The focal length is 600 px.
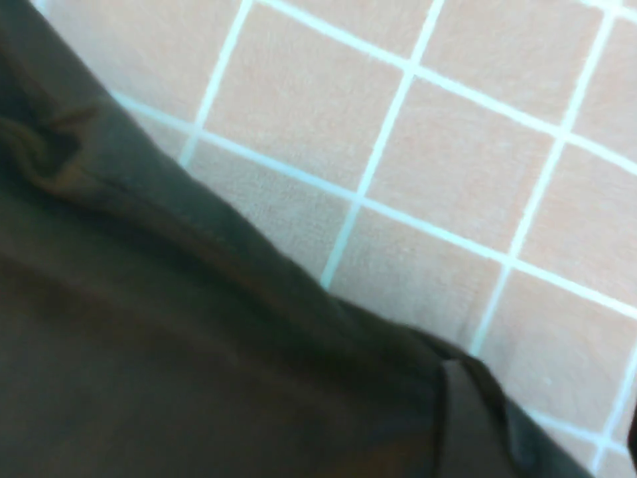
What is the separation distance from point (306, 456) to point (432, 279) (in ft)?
0.207

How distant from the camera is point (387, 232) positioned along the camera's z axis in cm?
17.8

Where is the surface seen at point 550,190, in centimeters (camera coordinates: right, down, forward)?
(7.1, -1.5, 18.2)

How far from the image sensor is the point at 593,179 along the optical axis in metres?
0.183

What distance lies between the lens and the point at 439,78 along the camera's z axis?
17.9cm

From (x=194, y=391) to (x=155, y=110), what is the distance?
0.079m

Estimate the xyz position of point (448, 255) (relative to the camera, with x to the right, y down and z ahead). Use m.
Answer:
(0.039, 0.005, 0.179)

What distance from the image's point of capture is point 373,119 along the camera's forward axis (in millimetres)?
177

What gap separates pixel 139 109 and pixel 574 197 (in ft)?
0.429

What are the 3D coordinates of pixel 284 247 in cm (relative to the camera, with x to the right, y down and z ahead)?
(-1.0, 0.3, 17.4)

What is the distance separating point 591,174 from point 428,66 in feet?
0.198

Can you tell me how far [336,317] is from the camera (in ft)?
0.560

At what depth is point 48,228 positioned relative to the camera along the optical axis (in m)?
0.162

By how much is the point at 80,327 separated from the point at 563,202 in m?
0.144

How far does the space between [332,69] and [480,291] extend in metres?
0.079

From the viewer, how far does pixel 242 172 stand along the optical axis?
173 mm

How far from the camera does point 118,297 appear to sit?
0.163 metres

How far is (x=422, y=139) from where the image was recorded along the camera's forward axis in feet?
0.586
